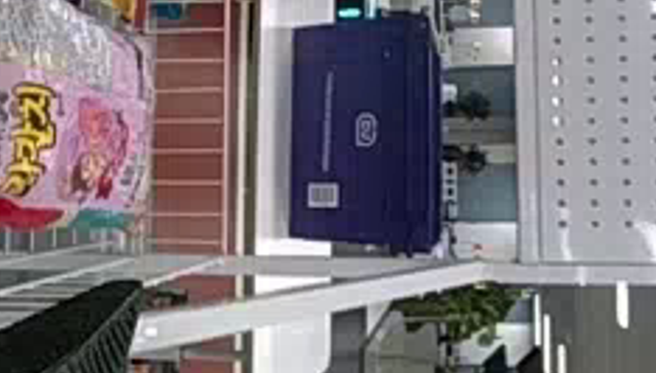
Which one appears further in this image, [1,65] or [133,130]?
[133,130]

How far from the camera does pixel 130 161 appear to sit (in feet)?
1.48

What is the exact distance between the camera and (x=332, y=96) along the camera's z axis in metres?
1.40

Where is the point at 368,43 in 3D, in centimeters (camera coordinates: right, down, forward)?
(9.4, -32.8, 137.2)

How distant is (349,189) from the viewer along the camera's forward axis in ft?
4.54

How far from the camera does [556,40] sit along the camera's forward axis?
46.5 cm

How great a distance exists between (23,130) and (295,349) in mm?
1212

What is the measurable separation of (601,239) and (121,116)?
14.43 inches

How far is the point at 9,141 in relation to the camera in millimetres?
341

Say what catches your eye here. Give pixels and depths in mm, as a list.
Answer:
- pink snack bag [49, 119]: 360 mm

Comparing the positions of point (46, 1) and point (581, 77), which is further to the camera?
point (581, 77)

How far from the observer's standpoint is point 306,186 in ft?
4.65

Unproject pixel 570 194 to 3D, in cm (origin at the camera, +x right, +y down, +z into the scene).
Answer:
(18.9, 0.7, 46.3)

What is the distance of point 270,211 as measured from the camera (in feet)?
4.34

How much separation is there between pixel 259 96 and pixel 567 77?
0.87 m

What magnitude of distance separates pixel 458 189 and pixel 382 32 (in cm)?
881.9

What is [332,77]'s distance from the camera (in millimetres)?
1402

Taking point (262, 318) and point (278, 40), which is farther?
point (278, 40)
